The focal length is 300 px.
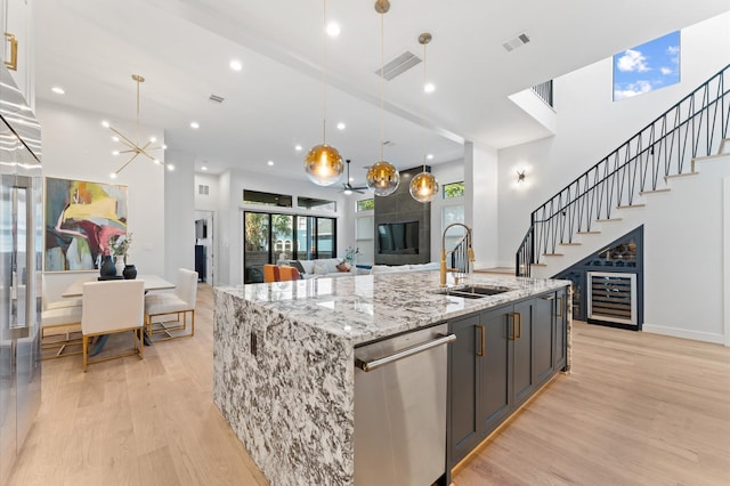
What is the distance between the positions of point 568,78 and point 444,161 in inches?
124

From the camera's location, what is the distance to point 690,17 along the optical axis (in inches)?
117

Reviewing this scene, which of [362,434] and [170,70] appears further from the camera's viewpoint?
[170,70]

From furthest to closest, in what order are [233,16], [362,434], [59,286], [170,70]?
[59,286]
[170,70]
[233,16]
[362,434]

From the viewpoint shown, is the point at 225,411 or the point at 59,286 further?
the point at 59,286

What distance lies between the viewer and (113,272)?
12.3 ft

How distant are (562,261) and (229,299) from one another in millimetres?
5351

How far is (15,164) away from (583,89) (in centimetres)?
785

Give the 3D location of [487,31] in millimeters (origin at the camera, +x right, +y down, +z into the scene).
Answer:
(1264, -2181, 3104)

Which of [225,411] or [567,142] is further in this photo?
[567,142]

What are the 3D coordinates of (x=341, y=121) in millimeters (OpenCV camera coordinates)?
(-425, -2206, 5469)

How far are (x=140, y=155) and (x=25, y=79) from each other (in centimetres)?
366

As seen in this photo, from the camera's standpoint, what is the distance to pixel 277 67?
12.3 feet

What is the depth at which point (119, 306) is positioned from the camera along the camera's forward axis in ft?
10.2

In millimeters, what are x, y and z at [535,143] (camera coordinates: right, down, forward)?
(3610, -2113, 6375)

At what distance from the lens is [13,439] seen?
1.57 meters

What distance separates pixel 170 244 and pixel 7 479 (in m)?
5.76

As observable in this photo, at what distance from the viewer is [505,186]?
6828mm

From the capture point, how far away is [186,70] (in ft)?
12.5

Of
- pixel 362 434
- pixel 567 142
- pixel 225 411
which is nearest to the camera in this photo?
pixel 362 434

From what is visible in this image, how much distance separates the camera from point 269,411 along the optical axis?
1592mm

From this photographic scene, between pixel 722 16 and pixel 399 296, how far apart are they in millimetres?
6930

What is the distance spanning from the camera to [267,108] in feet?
16.1
